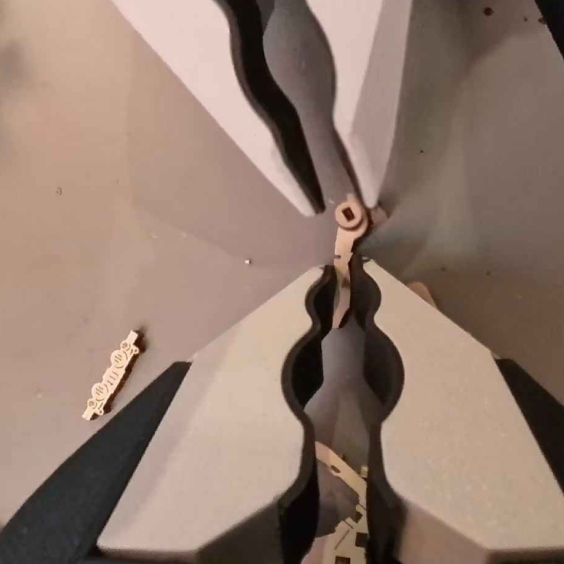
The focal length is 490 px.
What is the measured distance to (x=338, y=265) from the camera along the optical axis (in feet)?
0.493

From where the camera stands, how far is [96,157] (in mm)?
181

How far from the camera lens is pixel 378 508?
0.228 feet

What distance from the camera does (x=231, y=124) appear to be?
12.0 centimetres

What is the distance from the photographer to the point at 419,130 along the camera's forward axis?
15.3cm

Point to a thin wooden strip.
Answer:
(342, 293)

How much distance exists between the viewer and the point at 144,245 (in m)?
0.172

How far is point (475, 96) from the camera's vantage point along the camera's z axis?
0.490ft
